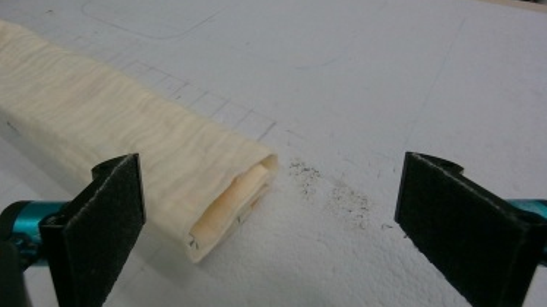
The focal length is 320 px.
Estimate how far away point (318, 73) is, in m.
0.241
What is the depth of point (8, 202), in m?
0.175
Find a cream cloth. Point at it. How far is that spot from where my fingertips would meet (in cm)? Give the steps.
Where the fingertips would meet: at (261, 176), depth ≈ 11.2 cm
Cream cloth: at (78, 108), depth ≈ 19.7 cm
Ahead = object depth − fingertip depth = 19.7 − 11.2 = 8.5 cm
Right of the fingertips ≈ -10.7 cm
Down from the fingertips ≈ -3.7 cm
Distance = √(ahead² + right² + down²) = √(8.5² + (-10.7)² + (-3.7)²) = 14.2 cm
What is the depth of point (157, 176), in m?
0.159
